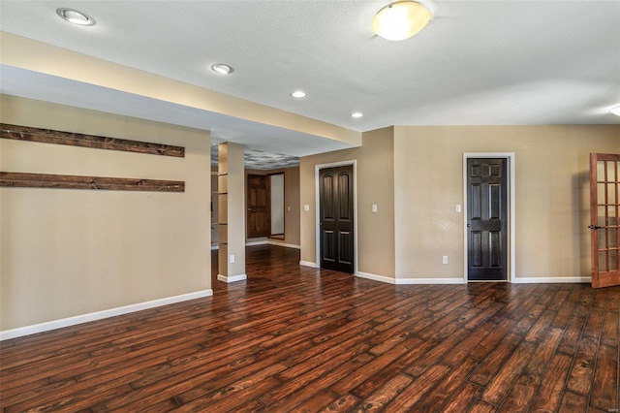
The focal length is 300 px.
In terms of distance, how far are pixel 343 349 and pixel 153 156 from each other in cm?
306

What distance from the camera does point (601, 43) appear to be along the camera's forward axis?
2.33 metres

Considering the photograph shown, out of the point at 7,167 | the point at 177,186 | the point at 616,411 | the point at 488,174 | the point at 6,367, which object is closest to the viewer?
the point at 616,411

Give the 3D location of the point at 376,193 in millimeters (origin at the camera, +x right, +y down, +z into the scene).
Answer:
(1126, -222, 5094)

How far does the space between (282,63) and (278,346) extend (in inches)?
99.2

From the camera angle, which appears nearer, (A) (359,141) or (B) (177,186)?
(B) (177,186)

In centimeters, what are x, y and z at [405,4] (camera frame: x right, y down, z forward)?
(59, -125, 186)

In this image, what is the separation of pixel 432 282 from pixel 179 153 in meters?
4.17

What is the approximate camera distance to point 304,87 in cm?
322

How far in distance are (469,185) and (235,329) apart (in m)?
4.02

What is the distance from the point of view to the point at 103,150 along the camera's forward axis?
3.32 m

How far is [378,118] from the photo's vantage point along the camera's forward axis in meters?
4.41

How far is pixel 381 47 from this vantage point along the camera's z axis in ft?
7.88

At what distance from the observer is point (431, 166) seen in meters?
4.77

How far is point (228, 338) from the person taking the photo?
111 inches

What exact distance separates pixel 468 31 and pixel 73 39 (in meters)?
2.95

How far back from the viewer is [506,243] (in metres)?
4.75

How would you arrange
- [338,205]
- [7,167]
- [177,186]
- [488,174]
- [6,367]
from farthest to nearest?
[338,205]
[488,174]
[177,186]
[7,167]
[6,367]

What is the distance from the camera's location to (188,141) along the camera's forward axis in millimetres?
3951

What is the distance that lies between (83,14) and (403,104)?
126 inches

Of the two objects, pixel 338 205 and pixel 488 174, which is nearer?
pixel 488 174

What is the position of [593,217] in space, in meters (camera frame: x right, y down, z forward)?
(4.09, 0.16, 4.34)

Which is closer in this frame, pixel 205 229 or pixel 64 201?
pixel 64 201
